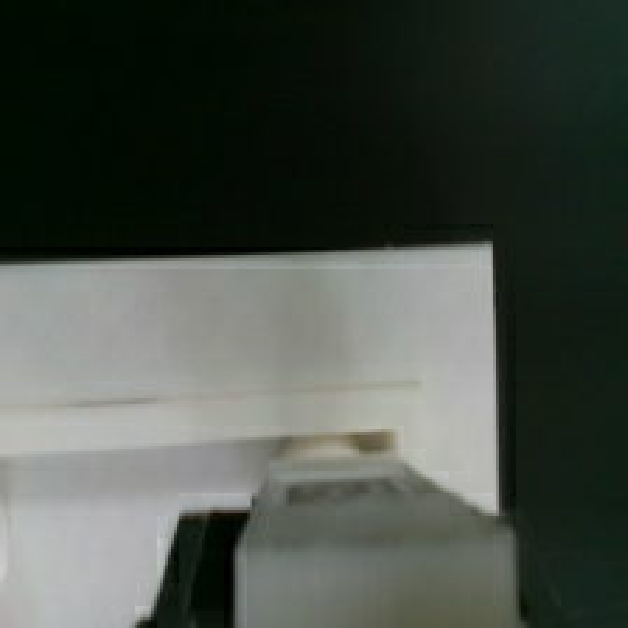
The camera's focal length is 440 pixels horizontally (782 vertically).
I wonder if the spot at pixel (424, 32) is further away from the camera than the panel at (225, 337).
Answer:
Yep
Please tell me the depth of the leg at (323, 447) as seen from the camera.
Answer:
Roughly 0.117 m
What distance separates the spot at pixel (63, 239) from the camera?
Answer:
Roughly 0.136 m
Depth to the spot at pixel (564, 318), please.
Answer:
Roughly 0.146 m
